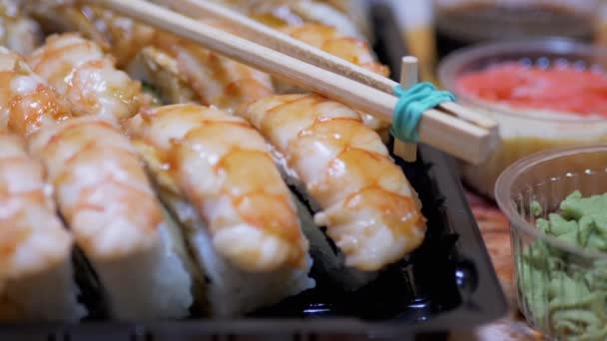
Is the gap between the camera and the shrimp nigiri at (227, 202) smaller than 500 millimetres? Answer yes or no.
yes
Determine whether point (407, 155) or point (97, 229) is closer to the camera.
point (97, 229)
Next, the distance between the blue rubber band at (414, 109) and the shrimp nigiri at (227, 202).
51 millimetres
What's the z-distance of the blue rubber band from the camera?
273 millimetres
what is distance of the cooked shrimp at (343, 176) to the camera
272 millimetres
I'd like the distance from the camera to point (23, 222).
248 millimetres
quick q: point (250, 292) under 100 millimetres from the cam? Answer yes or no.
no
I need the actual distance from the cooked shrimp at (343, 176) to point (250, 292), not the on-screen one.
36 millimetres
